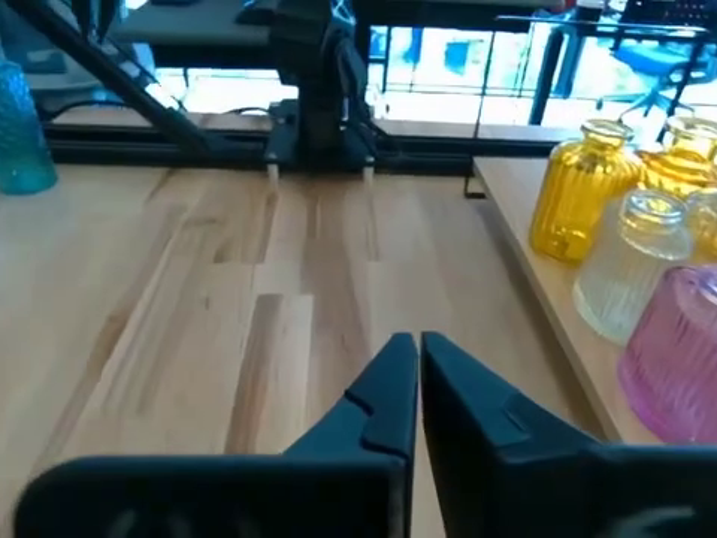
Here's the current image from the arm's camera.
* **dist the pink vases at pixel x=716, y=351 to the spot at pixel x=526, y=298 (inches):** 7.6
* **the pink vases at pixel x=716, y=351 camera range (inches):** 8.0
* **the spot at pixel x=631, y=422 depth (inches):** 9.7
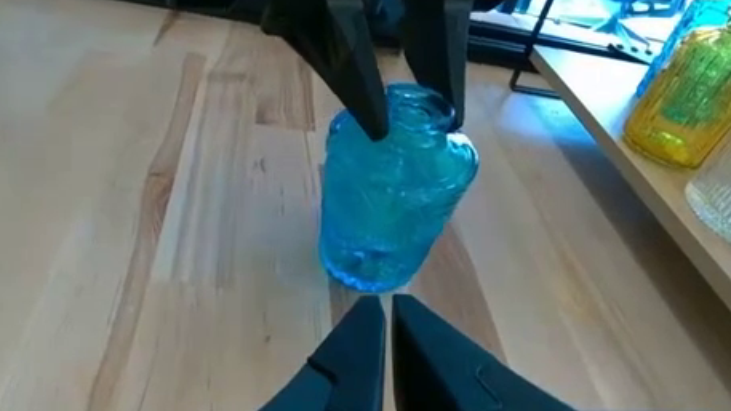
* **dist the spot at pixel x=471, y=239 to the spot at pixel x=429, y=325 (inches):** 9.6
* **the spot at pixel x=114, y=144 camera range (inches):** 12.2
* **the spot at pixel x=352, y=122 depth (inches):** 8.8
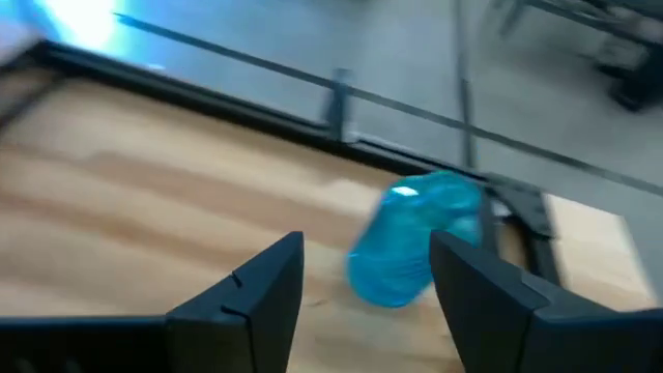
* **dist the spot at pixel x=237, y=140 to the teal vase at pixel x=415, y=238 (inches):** 7.9
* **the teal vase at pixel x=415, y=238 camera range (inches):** 7.8
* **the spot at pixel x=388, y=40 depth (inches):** 91.7
